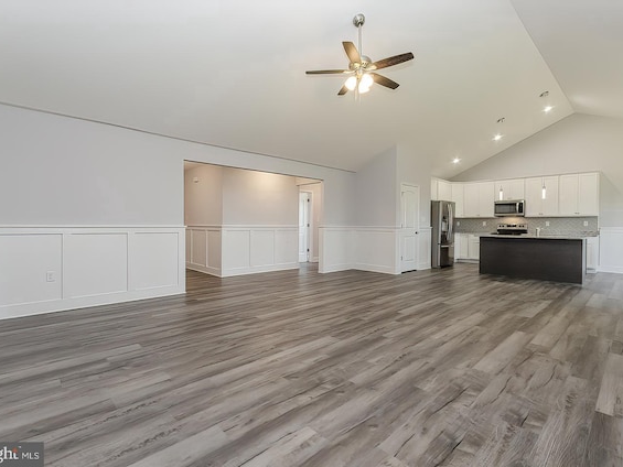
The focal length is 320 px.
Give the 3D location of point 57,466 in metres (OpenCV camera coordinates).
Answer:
(-1.10, 1.01, 1.43)

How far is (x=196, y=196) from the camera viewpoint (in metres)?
7.73

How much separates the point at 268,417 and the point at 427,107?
5.81 meters

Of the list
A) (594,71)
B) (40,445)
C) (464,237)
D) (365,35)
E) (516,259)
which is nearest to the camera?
(40,445)

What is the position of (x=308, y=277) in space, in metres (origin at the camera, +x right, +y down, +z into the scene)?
(-0.07, 0.92, 6.79)

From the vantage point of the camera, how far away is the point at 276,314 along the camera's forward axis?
3858 millimetres

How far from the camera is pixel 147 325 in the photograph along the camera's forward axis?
135 inches

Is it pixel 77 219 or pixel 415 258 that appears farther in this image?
pixel 415 258

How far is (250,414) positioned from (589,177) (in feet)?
29.7

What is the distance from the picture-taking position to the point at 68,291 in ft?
13.5

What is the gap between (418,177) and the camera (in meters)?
7.73

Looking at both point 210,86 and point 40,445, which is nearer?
point 40,445

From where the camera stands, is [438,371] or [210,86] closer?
[438,371]

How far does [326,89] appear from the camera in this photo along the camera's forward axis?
15.5 feet

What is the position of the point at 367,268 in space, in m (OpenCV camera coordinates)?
(1.37, 0.84, 7.72)

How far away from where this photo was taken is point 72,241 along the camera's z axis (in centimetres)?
414

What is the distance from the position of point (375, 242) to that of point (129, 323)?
211 inches

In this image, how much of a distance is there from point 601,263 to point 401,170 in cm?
527

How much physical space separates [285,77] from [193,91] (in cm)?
120

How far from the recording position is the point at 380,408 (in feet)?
6.09

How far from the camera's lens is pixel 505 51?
4750mm

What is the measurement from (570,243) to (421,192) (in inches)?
125

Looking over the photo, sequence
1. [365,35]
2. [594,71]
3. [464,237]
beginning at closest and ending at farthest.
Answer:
1. [365,35]
2. [594,71]
3. [464,237]
